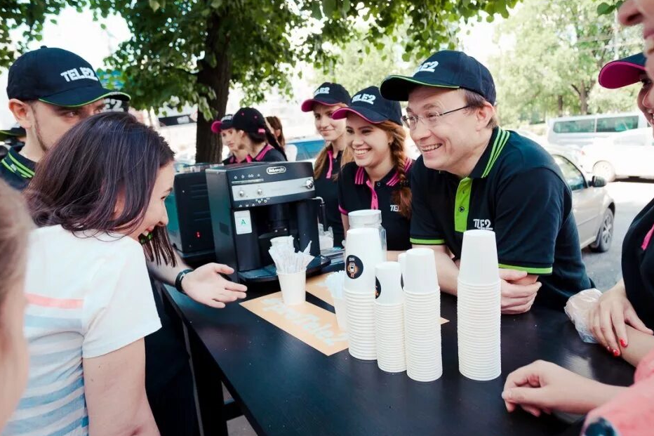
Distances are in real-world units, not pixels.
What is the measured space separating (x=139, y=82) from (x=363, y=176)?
3.53m

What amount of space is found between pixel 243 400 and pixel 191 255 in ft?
5.66

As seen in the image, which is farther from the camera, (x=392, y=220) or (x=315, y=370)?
(x=392, y=220)

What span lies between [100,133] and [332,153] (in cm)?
266

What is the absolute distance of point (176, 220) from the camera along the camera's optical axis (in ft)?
9.53

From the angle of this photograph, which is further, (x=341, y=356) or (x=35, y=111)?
(x=35, y=111)

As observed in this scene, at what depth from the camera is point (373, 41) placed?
5057 millimetres

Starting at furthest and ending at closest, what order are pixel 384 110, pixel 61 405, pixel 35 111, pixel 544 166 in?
1. pixel 384 110
2. pixel 35 111
3. pixel 544 166
4. pixel 61 405

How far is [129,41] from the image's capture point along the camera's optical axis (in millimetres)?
5185

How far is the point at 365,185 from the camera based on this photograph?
109 inches

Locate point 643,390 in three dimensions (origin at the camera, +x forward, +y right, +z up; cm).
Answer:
(51, 37, -20)

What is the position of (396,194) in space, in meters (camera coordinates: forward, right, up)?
(2.57, 0.41, 0.14)

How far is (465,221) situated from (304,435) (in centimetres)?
120

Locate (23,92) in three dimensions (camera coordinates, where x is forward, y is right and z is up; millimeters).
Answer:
(2029, -1360, 563)

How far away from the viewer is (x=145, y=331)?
3.77ft

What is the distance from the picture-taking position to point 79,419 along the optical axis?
115 cm

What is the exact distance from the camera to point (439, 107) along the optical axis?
1839mm

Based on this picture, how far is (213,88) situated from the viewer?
576cm

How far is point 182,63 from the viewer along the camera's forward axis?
522cm

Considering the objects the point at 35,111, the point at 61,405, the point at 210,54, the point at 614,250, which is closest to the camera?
the point at 61,405

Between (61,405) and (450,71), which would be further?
(450,71)

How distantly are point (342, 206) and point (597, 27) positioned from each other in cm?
2215

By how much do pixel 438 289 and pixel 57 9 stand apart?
468cm
